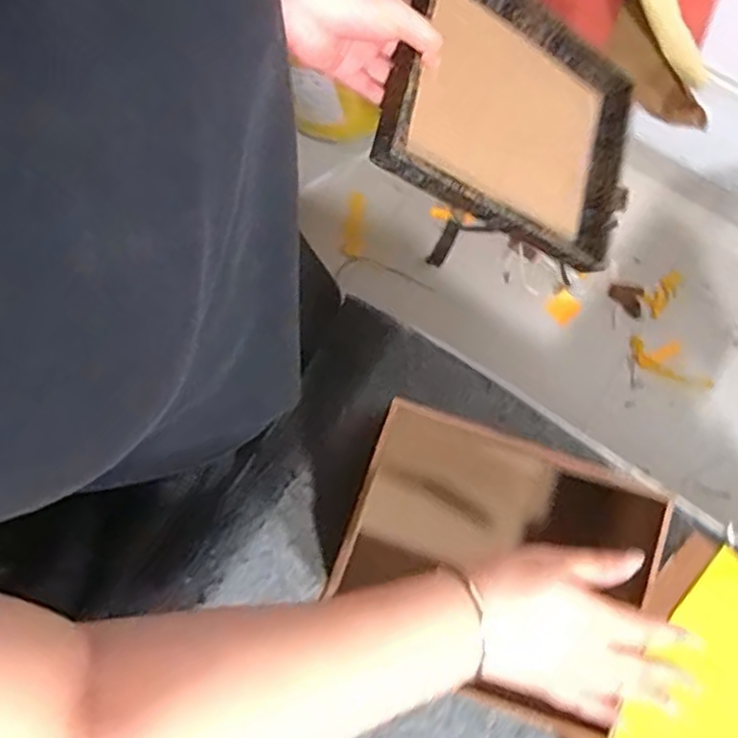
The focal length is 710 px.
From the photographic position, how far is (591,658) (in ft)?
1.624

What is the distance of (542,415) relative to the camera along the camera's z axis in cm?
78.3

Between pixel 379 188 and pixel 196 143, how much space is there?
53.09 inches

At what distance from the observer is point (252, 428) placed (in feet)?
1.692

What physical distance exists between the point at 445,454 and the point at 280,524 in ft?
0.625

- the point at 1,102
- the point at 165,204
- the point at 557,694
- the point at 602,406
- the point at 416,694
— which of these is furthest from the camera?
the point at 602,406

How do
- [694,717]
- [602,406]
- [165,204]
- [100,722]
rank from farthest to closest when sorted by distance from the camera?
[602,406] → [694,717] → [100,722] → [165,204]

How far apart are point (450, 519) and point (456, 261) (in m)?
0.915

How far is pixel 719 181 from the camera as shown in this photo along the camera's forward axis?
1.419 metres

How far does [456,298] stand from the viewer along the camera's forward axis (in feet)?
5.188

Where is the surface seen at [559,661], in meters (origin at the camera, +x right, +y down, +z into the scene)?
(0.132, 0.195, 0.497)

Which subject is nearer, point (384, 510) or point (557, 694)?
point (557, 694)

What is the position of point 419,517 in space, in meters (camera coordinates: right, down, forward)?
(0.058, 0.153, 0.780)

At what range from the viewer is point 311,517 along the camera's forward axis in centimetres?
78.8

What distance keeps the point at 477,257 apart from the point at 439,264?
8.8cm

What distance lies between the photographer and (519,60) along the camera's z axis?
62.8cm

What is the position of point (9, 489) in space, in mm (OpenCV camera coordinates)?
(-117, 37, 252)

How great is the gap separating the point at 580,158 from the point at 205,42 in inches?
18.70

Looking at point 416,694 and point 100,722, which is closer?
point 100,722

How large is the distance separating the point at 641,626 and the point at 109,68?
456 mm

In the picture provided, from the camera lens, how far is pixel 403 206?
158.5 centimetres

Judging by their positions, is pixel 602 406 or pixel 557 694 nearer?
pixel 557 694

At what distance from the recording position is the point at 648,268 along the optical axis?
153.0 centimetres
